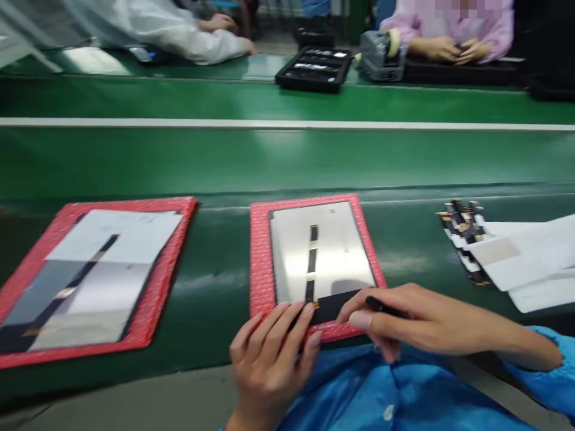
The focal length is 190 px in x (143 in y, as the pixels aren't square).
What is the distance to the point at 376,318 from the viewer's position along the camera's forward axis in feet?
0.519

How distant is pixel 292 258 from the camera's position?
12.24 inches

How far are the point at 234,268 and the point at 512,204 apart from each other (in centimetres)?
58.2

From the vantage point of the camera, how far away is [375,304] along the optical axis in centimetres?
16.8

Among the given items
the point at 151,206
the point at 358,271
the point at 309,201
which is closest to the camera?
the point at 358,271

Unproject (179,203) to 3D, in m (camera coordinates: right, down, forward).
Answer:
(-0.179, -0.028, 0.429)

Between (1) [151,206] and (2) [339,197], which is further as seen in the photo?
(1) [151,206]

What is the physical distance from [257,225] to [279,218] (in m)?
0.039

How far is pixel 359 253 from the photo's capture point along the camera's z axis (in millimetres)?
289

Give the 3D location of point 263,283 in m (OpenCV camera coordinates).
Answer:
(-0.031, 0.135, 0.312)

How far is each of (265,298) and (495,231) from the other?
1.423 ft

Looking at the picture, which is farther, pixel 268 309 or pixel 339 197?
pixel 339 197

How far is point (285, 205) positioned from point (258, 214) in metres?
0.050

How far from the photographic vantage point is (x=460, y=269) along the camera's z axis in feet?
0.801

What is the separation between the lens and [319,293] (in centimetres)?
27.9

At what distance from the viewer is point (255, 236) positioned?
0.352 m

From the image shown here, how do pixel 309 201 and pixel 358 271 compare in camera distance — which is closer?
pixel 358 271

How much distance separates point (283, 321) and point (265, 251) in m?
0.132

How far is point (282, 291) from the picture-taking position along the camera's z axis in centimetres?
29.6

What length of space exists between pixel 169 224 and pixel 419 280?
1.441 feet

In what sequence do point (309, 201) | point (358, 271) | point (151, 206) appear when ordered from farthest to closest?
point (151, 206), point (309, 201), point (358, 271)

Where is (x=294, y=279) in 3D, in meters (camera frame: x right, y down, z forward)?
(0.013, 0.126, 0.295)

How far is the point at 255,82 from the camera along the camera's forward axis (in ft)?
2.404
